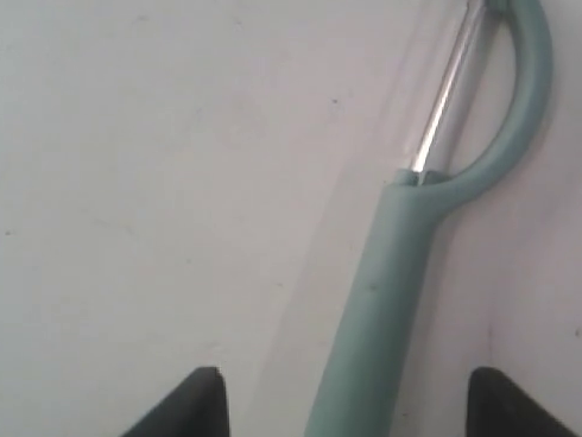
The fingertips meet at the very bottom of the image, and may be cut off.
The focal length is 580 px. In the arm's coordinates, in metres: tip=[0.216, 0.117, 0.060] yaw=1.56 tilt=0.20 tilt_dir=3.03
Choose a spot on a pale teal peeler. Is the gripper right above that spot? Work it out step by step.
Pale teal peeler: pixel (381, 322)
Where the gripper would land: (335, 353)
Offset right in the image ≈ 0.012 m
Offset up in the image ≈ 0.010 m
Image right, in the arm's axes = (cos(yaw), sin(yaw)) = (cos(1.56), sin(1.56)) = (0.011, 1.000)
Image up, in the arm's axes = (-sin(yaw), cos(yaw)) = (-1.000, 0.011)
Move = offset right · image right + offset up · image up = 0.012 · (0.011, 1.000) + 0.010 · (-1.000, 0.011) = (-0.010, 0.012) m
Target = tip + move = (0.216, 0.117) + (-0.010, 0.012) = (0.206, 0.129) m
Distance to move = √((-0.010)² + 0.012²) = 0.016 m
Lined up (within 0.02 m)? 0.016 < 0.02, so yes
